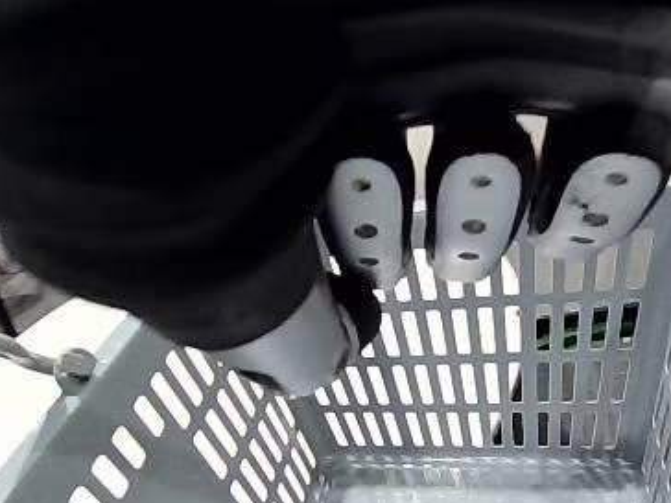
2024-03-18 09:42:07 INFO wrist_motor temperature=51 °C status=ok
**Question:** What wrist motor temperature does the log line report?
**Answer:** The log line reports a wrist motor temperature of 51 °C.

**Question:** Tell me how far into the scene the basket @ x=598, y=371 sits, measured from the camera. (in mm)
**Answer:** Roughly 302 mm from the viewpoint.

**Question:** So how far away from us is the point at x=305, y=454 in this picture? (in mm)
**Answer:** Close to 367 mm.

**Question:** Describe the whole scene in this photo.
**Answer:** A black robotic hand with pale grey fingertip pads reaches over a grey plastic basket with slotted walls. Bright white areas show through the slots, along with something green and black on the right. The hand fills much of the upper part of the view.

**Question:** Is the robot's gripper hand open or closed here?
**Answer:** It looks open.

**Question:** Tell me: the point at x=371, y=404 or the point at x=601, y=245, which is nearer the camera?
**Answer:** The point at x=601, y=245 is nearer.

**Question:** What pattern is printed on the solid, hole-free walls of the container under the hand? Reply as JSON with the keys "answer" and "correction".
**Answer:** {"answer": null, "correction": "The container's walls are not solid; they are covered in rows of slots."}

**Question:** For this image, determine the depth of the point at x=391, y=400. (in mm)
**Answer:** It's roughly 346 mm from the lens.

